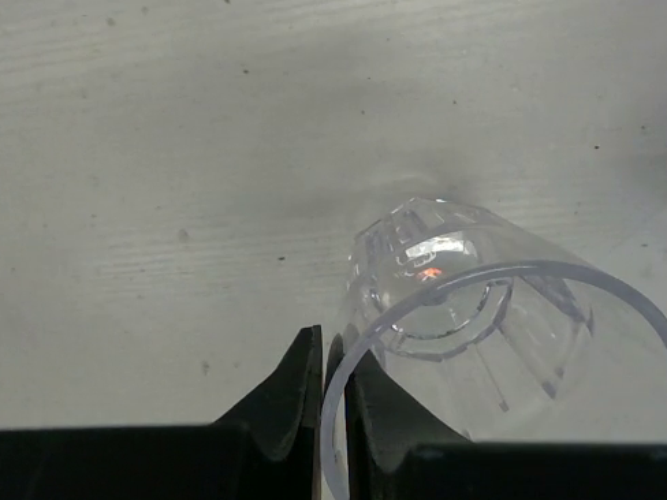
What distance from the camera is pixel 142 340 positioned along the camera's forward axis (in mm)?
245

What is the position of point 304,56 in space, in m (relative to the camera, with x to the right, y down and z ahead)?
(-0.011, -0.072, 0.203)

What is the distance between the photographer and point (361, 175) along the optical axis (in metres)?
0.218

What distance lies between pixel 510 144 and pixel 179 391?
184mm

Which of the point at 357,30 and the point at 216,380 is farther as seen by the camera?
the point at 216,380

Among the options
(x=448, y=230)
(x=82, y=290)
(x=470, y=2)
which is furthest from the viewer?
(x=82, y=290)

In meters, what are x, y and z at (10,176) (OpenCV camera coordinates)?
(-0.133, -0.030, 0.220)

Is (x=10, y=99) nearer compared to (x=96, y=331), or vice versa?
(x=10, y=99)

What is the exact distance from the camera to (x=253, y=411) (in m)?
0.090

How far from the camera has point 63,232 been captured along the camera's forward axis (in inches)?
8.98

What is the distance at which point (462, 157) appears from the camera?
215 millimetres

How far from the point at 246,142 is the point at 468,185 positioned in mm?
90

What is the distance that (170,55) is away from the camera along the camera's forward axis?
204mm

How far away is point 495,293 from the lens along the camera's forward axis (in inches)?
8.83

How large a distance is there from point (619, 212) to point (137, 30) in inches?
8.01

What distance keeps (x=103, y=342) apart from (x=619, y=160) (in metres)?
0.236

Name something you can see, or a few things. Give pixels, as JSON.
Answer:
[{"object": "held glass", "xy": [491, 325]}]

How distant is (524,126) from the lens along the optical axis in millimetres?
210
